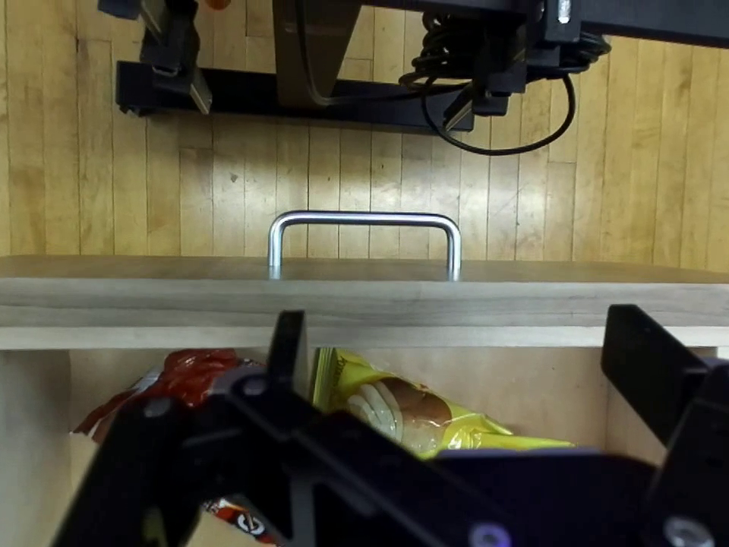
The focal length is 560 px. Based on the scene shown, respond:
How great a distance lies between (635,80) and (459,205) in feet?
1.430

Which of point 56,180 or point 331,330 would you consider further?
point 56,180

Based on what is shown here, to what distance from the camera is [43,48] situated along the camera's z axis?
3.043ft

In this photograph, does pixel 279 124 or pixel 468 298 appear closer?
pixel 468 298

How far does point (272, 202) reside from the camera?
99.8 centimetres

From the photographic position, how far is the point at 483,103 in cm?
36.3

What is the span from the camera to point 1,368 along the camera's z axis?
9.94 inches

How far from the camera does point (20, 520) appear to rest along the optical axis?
0.278 meters

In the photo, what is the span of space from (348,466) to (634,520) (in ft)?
0.139

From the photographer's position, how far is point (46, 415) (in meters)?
0.307

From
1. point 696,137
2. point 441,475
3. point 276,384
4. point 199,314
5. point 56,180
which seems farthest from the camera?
point 696,137

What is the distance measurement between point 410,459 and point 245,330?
165mm

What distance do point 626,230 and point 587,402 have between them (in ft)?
2.743

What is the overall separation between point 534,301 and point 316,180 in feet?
2.607

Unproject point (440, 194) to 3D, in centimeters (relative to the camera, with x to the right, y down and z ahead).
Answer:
(14.2, -14.8, 105.3)

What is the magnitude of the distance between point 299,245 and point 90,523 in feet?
3.038

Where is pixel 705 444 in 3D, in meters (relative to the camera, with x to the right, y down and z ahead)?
(0.055, 0.028, 0.091)

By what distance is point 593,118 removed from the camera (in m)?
1.099

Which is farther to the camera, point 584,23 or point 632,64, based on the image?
point 632,64

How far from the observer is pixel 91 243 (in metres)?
0.948

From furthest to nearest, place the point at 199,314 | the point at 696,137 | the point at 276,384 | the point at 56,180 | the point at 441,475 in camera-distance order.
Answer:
the point at 696,137
the point at 56,180
the point at 199,314
the point at 276,384
the point at 441,475

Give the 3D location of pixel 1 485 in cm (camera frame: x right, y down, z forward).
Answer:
(-17.0, 9.9, 25.7)

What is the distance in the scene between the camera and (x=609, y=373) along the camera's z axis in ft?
0.526
